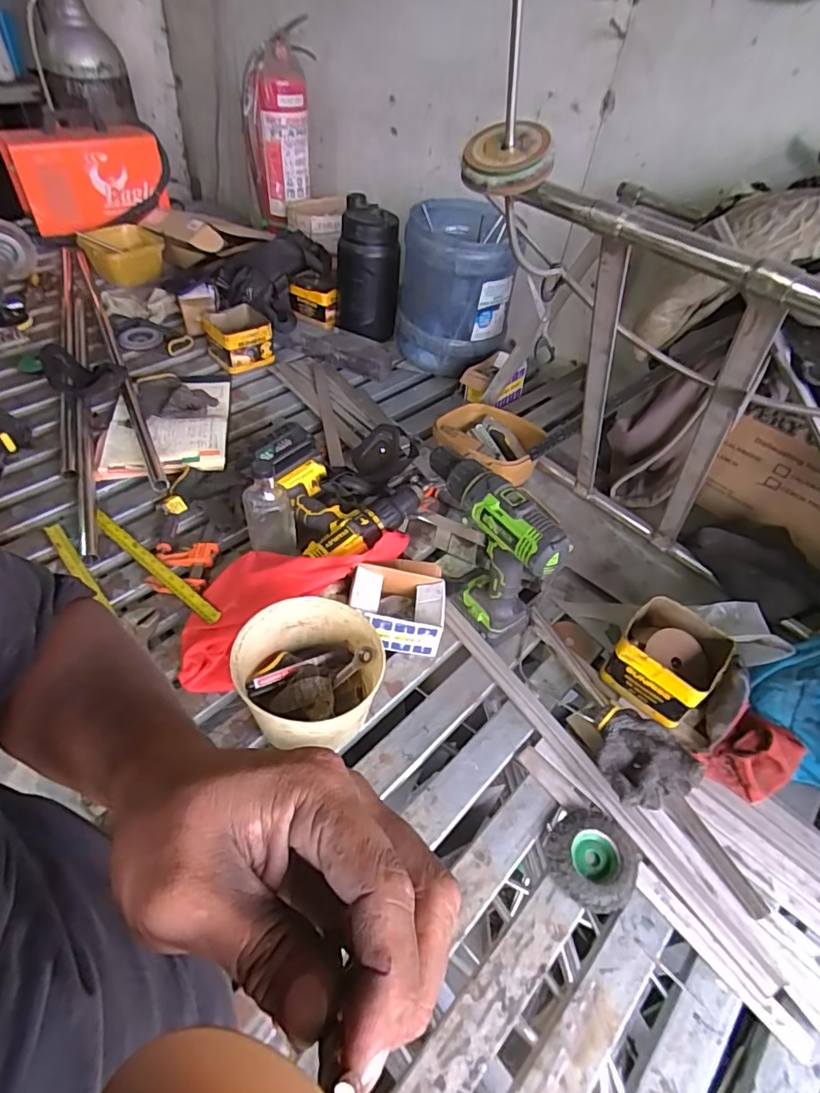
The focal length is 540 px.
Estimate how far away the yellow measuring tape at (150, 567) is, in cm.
79.2
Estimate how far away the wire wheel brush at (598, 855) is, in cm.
59.2
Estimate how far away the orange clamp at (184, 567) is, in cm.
80.0
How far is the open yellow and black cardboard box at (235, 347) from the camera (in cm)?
118.7
